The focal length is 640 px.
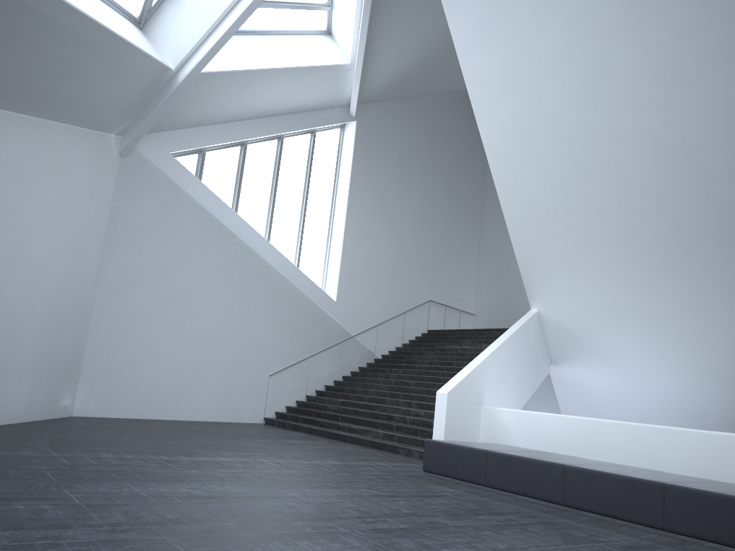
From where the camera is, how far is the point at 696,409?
579 inches

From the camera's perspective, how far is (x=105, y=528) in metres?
4.47

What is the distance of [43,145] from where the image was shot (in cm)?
1045

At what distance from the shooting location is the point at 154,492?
592cm

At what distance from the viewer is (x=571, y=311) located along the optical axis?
51.9ft

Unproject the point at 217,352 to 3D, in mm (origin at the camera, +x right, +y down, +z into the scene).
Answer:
(-3727, 1917, 15895)

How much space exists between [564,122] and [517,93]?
109 centimetres

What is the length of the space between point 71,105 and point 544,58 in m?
8.12

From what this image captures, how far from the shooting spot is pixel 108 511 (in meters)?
4.98

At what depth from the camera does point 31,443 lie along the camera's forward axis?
328 inches

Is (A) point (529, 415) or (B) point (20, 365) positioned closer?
(B) point (20, 365)

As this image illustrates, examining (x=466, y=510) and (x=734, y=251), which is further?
(x=734, y=251)

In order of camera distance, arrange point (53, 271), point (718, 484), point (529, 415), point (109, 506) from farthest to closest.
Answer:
point (529, 415)
point (53, 271)
point (718, 484)
point (109, 506)

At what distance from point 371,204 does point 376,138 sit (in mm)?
2283

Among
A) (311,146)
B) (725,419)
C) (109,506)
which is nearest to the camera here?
(109,506)

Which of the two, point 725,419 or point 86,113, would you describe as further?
point 725,419

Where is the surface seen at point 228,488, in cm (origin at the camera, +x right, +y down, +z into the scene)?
(-142, 219, 658)

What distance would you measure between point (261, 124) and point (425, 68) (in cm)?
669

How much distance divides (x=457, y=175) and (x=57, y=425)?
59.6 feet

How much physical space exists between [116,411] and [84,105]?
642cm

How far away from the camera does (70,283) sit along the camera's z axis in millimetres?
12114

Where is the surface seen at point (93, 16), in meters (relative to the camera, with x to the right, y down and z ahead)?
(-3.87, -3.66, 9.06)

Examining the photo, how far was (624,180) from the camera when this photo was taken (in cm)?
1165
